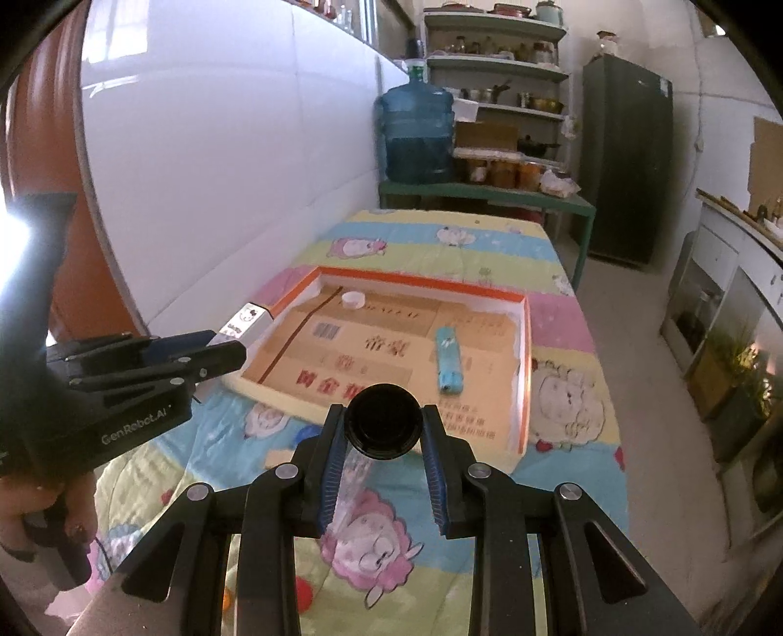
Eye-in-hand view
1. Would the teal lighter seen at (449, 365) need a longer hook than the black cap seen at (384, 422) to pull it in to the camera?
yes
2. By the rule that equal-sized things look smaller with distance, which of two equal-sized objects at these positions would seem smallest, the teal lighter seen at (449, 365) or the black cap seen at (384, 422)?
the teal lighter
